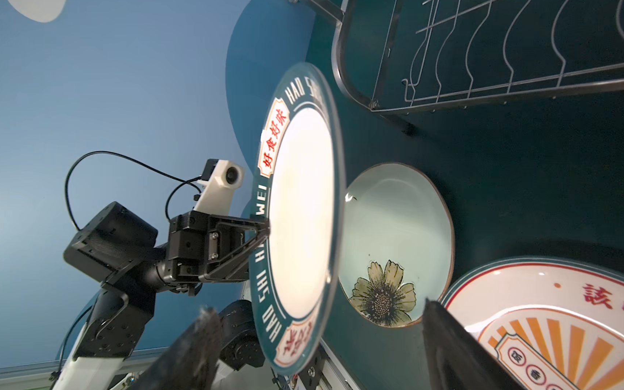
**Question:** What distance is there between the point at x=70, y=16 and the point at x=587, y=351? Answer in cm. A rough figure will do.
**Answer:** Looks like 85 centimeters.

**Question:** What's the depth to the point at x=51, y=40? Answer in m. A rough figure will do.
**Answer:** Close to 0.46 meters.

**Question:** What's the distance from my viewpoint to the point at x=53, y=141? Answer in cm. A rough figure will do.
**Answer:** Roughly 50 centimeters from the viewpoint.

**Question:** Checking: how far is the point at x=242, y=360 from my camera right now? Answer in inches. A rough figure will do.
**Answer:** It's about 16 inches away.

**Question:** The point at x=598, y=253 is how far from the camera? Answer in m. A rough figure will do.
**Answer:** Somewhere near 0.19 meters.

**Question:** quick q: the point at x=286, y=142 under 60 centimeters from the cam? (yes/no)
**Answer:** Yes.

